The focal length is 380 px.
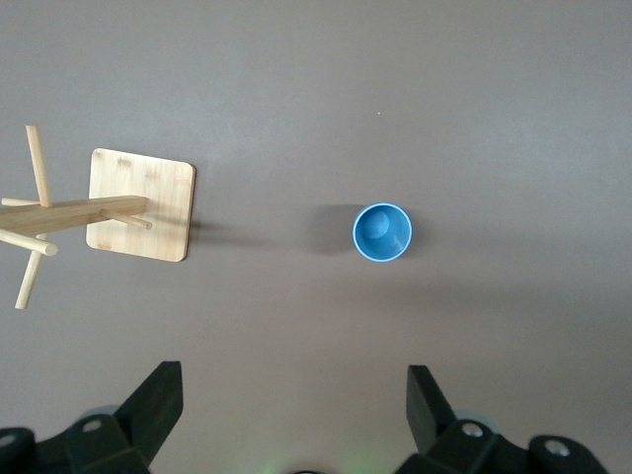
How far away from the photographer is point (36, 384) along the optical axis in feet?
2.181

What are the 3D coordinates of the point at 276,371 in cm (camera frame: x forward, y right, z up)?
(65.6, -7.2, -22.4)

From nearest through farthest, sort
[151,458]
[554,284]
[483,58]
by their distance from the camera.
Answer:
[151,458], [483,58], [554,284]

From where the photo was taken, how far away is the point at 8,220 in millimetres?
340

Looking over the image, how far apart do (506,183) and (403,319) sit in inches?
10.79

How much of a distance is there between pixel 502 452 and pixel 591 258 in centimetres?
65.2

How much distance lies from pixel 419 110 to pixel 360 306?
326 millimetres

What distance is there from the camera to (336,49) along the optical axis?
0.575 m

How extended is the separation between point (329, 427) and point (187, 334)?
0.296m

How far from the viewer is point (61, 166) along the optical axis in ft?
1.990

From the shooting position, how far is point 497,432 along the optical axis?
2.192 ft

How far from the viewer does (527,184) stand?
60.3 cm

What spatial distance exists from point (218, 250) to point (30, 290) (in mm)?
275

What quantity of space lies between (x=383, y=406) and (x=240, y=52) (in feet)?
2.048

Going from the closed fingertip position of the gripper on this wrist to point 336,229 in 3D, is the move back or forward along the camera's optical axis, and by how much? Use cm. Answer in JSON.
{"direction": "forward", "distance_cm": 45.4}

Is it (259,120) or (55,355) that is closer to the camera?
(259,120)

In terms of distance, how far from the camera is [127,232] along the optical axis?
613 millimetres

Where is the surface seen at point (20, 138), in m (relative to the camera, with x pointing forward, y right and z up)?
(0.600, -0.473, 0.162)

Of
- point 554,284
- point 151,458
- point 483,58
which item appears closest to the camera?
point 151,458

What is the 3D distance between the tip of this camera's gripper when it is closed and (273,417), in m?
0.567

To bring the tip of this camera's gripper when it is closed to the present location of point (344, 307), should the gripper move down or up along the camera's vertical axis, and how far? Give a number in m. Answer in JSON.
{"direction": "down", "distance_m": 0.048}

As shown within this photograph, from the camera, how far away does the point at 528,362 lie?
0.648 meters

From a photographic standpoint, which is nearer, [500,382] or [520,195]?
[520,195]

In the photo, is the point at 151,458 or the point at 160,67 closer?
the point at 151,458

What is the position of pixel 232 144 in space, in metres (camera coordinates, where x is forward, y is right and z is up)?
(0.599, -0.135, 0.151)

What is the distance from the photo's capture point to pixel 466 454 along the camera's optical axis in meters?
0.096

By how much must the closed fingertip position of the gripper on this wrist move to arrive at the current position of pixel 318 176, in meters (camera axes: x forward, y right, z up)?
(0.441, 0.009, 0.165)
